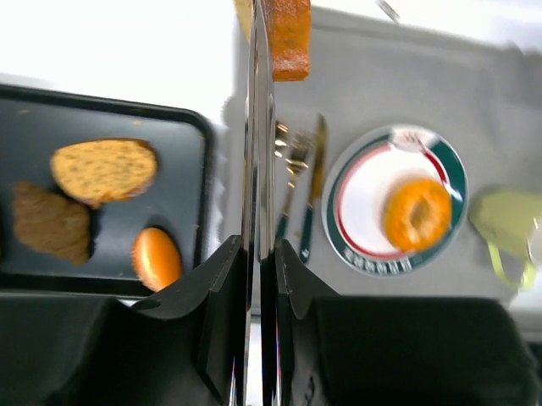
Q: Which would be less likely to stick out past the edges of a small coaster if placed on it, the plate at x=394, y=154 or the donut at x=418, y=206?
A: the donut
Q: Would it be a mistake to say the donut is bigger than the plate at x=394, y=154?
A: yes
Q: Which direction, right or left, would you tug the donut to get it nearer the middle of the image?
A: left
